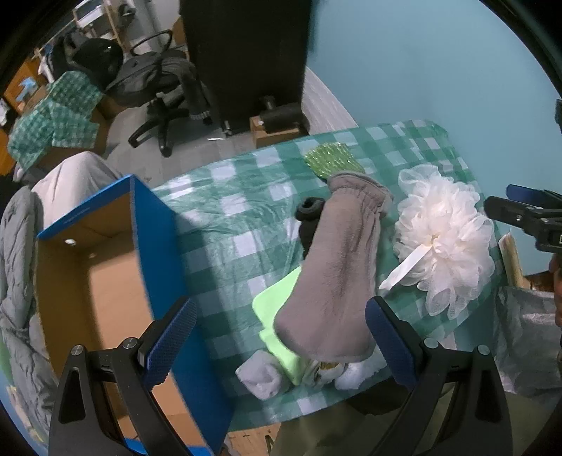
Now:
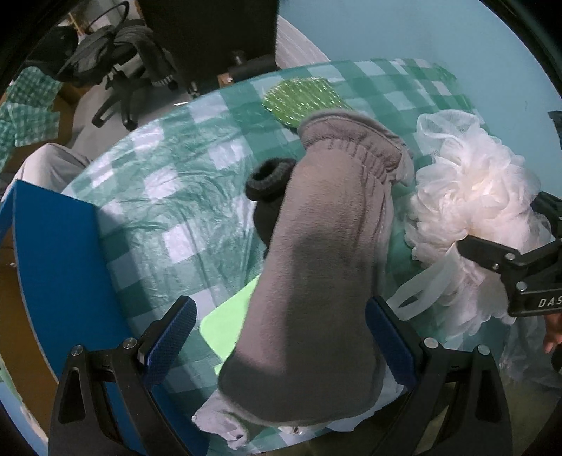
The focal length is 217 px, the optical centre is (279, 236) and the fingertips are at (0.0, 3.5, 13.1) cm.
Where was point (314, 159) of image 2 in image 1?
[336, 199]
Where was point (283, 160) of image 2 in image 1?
[317, 198]
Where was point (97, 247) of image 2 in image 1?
[174, 242]
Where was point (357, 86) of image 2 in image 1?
[366, 149]
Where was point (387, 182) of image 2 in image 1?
[377, 212]
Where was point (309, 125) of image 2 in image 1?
[334, 179]
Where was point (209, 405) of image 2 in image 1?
[252, 359]
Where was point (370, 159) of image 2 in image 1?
[367, 199]
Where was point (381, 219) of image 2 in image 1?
[372, 233]
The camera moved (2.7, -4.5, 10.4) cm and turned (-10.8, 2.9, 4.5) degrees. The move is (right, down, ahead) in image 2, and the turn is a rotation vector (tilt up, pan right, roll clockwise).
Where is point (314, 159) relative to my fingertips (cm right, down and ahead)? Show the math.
Match in image 1: (336, 199)
Lens distortion: small
With the camera's turn undone = (336, 199) rotated by (10.8, -2.9, -4.5) degrees = (322, 152)
Disparity in x = 322 - 314 = 8 px, too small to triangulate
Depth ~ 11.1 cm
Right of the camera ~ 1.9 cm
Down from the camera ~ -4.2 cm
Offset = (right, down, depth) - fingertips = (1.9, -4.2, 11.1) - (0.0, 3.5, 13.1) = (1.9, -7.7, -2.0) cm
Between the fingers? no
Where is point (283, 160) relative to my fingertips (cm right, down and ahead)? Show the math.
Match in image 1: (317, 198)
Lens distortion: small
With the camera's turn undone = (317, 198) rotated by (10.8, -2.9, -4.5) degrees = (303, 152)
Disparity in x = 303 - 283 = 20 px
Pixels from centre = 303 - 279 = 24 px
Depth = (focal length * move right - pixels from centre * move ahead) / disparity = (217 * 2.7 - 24 * 10.4) / 20 = (585.9 - 249.6) / 20 = 336.3 / 20 = 16.8 cm
Right of the camera ~ 0.3 cm
Down from the camera ~ -6.2 cm
Offset = (right, down, depth) - fingertips = (0.3, -6.2, 16.8) - (0.0, 3.5, 13.1) = (0.3, -9.7, 3.7) cm
Between the fingers? no
